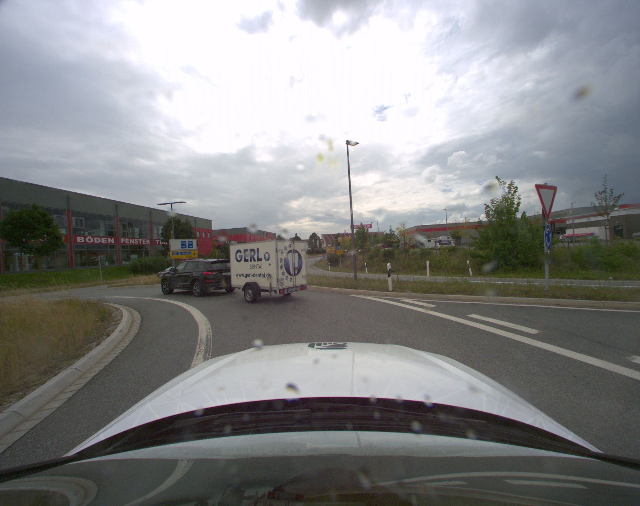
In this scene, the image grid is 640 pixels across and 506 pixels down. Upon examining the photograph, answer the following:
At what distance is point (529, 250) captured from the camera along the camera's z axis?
15.9 metres

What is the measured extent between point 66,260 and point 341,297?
147 ft

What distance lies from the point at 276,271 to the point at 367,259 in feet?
82.9

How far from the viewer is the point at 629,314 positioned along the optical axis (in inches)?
190

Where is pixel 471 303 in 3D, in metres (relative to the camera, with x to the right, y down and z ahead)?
(3.92, 1.37, 6.37)

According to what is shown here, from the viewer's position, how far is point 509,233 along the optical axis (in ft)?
55.5

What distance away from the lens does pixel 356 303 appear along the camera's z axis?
7151 millimetres

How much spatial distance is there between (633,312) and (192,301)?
1222 cm

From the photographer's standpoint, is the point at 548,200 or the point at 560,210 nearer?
the point at 548,200

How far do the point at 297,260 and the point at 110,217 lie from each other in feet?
152

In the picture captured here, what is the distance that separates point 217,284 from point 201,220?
59.8 meters

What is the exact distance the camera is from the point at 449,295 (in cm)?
727

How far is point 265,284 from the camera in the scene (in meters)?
7.98

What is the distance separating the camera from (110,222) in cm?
3884

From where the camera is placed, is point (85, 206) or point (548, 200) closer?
point (548, 200)

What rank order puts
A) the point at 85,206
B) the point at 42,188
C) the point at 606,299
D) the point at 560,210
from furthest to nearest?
the point at 560,210
the point at 85,206
the point at 42,188
the point at 606,299

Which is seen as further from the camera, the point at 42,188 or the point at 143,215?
the point at 143,215

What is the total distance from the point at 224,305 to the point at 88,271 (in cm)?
3560

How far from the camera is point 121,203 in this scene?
1606 inches

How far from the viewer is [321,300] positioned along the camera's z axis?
7.98 meters

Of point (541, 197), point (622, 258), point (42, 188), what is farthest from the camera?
point (42, 188)

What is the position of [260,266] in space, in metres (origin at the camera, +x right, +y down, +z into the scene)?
(-2.20, 0.51, 8.17)

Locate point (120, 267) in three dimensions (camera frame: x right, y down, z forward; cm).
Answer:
(-3181, 252, 3733)
